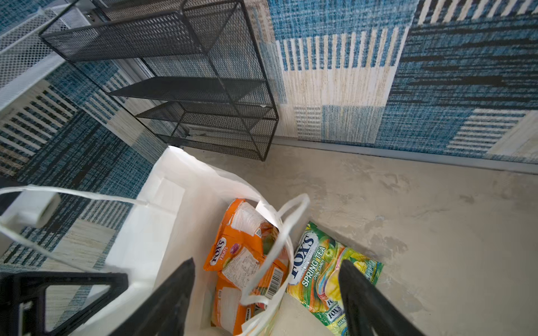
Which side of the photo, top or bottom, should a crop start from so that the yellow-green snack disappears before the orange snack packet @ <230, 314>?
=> top
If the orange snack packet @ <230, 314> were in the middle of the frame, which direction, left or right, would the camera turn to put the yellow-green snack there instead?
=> right
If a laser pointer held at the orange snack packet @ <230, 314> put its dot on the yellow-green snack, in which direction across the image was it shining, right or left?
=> right
